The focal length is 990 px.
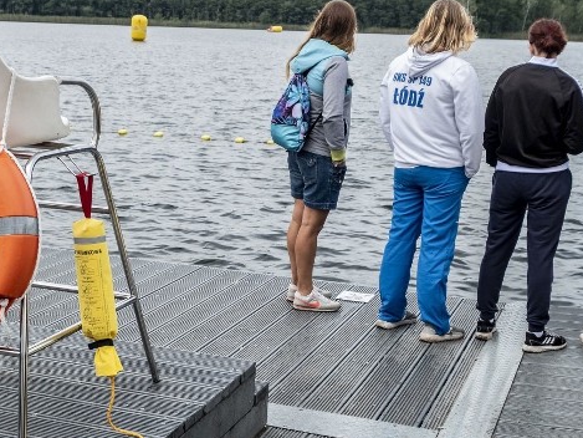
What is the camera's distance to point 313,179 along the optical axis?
5245mm

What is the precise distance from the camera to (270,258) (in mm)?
10271

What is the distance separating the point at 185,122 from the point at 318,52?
722 inches

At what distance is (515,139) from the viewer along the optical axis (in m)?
4.82

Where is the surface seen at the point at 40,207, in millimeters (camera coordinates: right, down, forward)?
(-784, -37, 3064)

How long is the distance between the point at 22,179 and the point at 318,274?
6887 mm

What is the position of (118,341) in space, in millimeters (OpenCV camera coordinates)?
(-669, 474, 3812)

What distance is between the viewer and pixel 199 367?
3587 millimetres

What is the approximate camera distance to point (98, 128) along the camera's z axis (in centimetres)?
319

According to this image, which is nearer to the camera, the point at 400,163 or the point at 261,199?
the point at 400,163

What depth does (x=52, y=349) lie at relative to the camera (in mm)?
3715

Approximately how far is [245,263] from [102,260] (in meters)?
7.16

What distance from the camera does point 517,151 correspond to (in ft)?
15.9

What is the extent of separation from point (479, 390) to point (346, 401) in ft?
2.06

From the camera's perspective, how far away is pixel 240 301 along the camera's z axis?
18.5 feet

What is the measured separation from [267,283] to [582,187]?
1115cm

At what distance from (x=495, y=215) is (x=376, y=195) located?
366 inches

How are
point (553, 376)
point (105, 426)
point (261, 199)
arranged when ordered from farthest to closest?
point (261, 199), point (553, 376), point (105, 426)

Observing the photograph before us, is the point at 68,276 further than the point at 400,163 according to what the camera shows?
Yes

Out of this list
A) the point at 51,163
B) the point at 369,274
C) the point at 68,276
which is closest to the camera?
the point at 68,276

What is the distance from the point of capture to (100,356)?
9.75 ft

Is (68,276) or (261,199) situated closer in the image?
(68,276)

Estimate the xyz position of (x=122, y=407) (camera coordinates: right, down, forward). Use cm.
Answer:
(-55, 61, 319)
